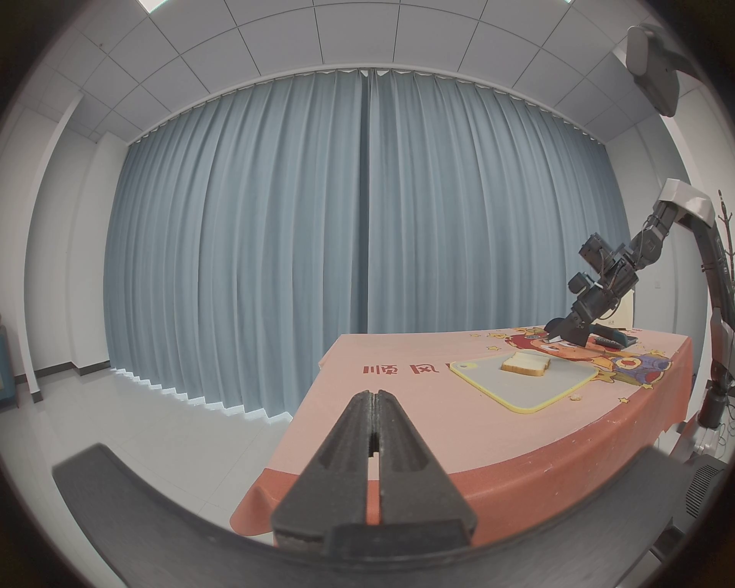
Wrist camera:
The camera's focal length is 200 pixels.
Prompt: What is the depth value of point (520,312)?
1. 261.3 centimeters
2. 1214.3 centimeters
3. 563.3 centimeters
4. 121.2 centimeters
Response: 4.

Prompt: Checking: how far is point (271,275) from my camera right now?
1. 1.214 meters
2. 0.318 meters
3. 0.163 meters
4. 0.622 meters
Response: 1.

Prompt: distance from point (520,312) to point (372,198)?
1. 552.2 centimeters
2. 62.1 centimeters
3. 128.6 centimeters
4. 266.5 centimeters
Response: 3.

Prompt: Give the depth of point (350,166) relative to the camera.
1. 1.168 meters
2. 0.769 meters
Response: 1.

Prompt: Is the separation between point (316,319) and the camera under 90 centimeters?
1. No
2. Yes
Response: 1.

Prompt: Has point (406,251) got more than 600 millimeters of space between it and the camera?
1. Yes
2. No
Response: 1.

